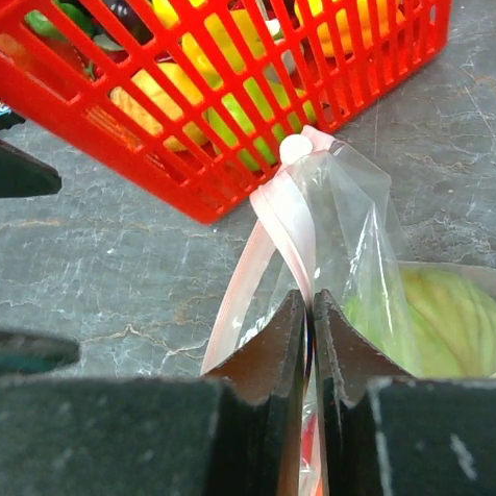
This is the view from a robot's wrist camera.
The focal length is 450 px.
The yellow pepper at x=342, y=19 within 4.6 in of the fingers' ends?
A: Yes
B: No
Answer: B
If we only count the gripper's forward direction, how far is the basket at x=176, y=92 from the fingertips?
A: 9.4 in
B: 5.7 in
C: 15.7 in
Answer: B
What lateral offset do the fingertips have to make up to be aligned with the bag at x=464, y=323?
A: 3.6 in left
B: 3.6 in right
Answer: B
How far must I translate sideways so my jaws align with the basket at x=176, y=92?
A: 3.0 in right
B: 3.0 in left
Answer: B
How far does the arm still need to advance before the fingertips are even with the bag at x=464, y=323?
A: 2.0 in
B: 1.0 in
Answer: A
